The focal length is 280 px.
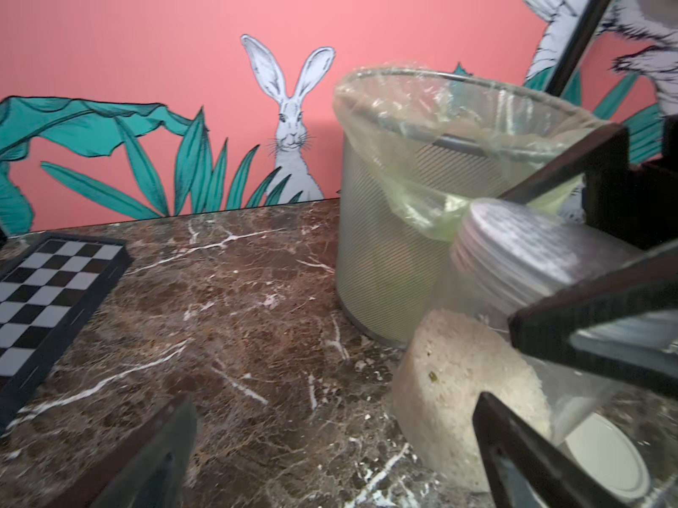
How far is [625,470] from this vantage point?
1.073ft

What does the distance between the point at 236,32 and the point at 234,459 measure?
1.820ft

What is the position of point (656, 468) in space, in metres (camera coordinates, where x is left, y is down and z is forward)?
(-0.352, 0.223, 0.333)

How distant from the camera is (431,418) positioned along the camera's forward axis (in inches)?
5.68

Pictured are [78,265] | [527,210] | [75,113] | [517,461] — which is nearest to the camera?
[517,461]

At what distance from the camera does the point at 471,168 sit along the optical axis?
21.0 cm

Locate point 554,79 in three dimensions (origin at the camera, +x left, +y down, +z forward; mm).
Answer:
(-543, -413, 721)

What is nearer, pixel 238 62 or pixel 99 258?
pixel 99 258

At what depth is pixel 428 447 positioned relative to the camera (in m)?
0.152

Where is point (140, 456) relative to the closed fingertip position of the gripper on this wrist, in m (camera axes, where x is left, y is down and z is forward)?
(0.046, -0.001, -0.027)

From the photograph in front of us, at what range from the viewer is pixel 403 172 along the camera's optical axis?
237mm

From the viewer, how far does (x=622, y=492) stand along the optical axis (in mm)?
312

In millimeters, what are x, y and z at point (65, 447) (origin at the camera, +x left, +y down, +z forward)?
(272, 180, 280)

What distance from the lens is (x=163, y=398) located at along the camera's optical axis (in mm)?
322

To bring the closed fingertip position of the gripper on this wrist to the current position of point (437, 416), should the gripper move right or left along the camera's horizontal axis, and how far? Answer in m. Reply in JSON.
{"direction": "right", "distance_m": 0.050}

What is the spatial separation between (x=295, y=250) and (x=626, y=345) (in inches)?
18.30

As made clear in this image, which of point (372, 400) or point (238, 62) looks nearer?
point (372, 400)

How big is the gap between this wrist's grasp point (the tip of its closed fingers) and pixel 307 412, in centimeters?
26.5

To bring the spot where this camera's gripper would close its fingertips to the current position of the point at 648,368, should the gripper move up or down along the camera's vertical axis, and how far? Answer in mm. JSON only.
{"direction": "up", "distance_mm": 18}

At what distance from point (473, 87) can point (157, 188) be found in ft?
1.854

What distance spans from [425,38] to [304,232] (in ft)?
1.435

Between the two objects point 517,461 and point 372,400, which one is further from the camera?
point 372,400

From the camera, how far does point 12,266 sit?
14.92 inches

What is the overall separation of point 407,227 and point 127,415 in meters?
0.353

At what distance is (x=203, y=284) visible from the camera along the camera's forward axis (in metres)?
0.444

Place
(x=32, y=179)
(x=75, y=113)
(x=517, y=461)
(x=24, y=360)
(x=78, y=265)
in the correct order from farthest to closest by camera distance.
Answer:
1. (x=32, y=179)
2. (x=75, y=113)
3. (x=78, y=265)
4. (x=24, y=360)
5. (x=517, y=461)

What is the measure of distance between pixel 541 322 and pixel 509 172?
0.476ft
